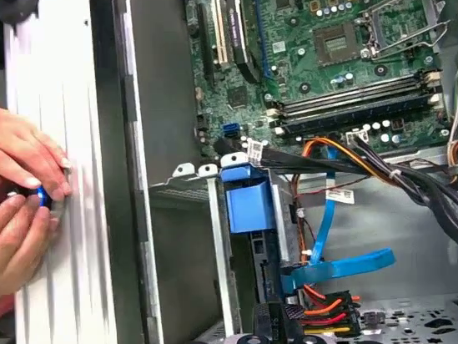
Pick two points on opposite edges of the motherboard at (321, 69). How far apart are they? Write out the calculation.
Real size ≈ 25.6 cm
Opposite edges: (193, 73), (438, 66)
Size in the image = sqrt((438 - 193)^2 + (73 - 66)^2) = 245 px
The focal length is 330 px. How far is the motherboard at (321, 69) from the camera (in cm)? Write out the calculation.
Distance = focal length * real size / size in the image = 330 * 25.6 / 245 = 34.5 cm
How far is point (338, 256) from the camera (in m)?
0.341
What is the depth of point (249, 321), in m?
0.200
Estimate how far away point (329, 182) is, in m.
0.287
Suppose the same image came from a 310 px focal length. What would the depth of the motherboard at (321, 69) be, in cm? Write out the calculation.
Distance = focal length * real size / size in the image = 310 * 25.6 / 245 = 32.4 cm
